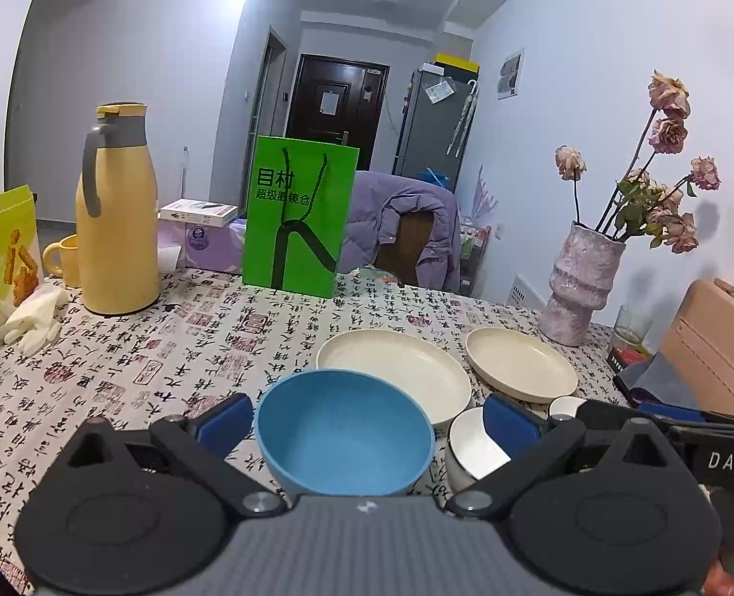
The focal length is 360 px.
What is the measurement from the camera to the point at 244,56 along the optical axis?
8.135ft

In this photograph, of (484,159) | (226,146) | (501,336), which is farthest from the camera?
(226,146)

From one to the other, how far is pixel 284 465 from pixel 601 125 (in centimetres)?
152.6

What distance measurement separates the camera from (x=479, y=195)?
247.3 cm

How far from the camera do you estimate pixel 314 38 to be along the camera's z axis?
13.144 ft

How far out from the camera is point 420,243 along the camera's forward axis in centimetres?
132.9

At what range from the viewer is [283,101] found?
13.806 ft

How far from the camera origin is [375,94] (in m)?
4.40

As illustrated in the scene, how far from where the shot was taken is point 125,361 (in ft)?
1.28

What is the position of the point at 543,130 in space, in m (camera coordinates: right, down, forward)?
(0.916, -0.882, 1.585)

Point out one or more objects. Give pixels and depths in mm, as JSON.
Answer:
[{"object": "yellow mug", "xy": [63, 258], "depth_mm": 489}, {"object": "blue bowl", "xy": [343, 440], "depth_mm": 345}, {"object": "yellow thermos", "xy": [115, 211], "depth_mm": 413}, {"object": "green bag", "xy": [298, 217], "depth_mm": 621}]

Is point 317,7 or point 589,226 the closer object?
point 589,226

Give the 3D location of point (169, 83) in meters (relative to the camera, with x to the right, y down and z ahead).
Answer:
(-1.612, -1.770, 2.256)

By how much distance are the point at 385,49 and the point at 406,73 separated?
454 mm

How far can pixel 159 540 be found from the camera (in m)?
0.04

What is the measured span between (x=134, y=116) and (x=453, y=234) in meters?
1.17

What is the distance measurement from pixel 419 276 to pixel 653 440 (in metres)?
1.28

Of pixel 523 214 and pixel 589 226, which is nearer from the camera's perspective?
pixel 589 226
